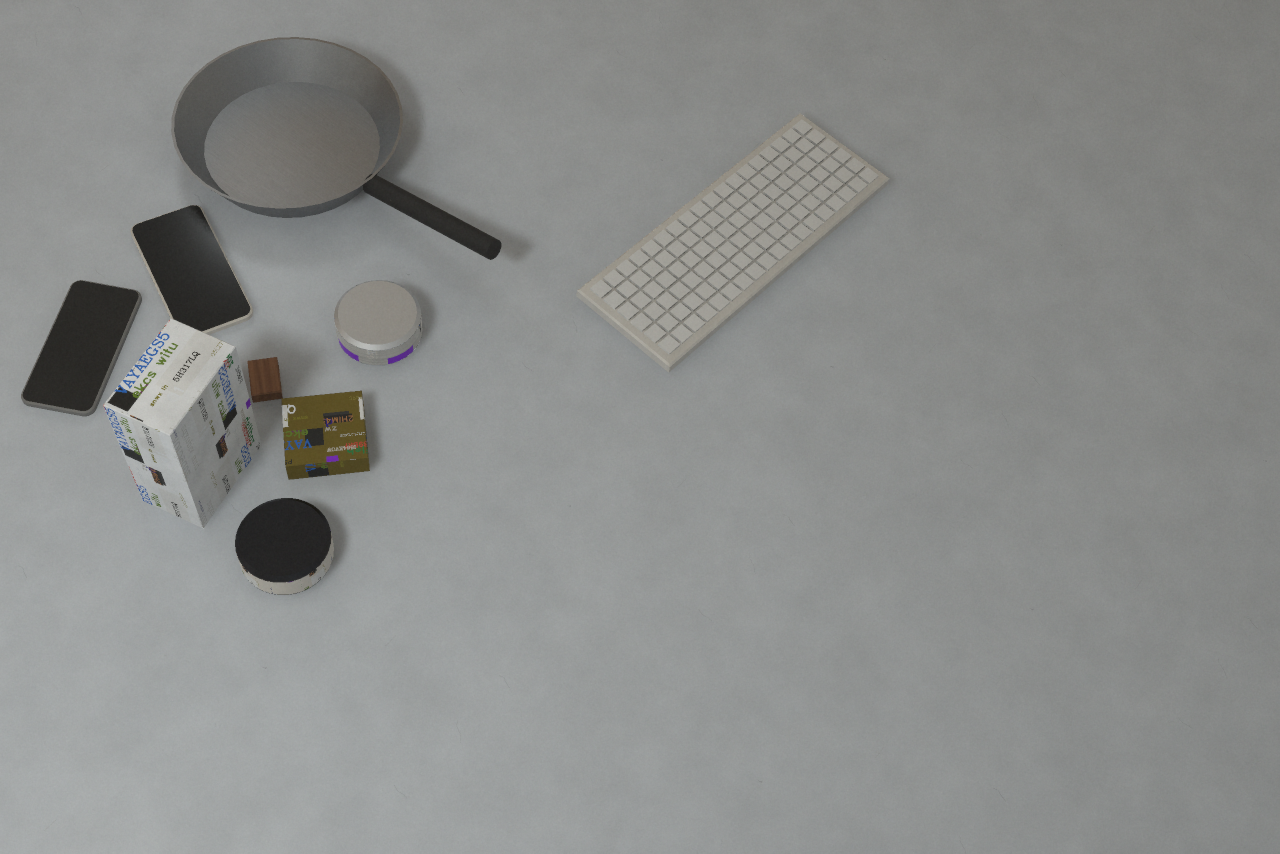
| direct distance point (907, 373)–the keyboard @ (732, 241) | 0.8 feet. |
| the keyboard @ (732, 241) depth | 5.3 feet. |
| the block @ (265, 379) depth value | 4.9 feet. |
| the block @ (265, 379) / the pan @ (300, 133) distance | 1.1 feet. |
| camera range to the pan @ (300, 133) | 5.4 feet. |
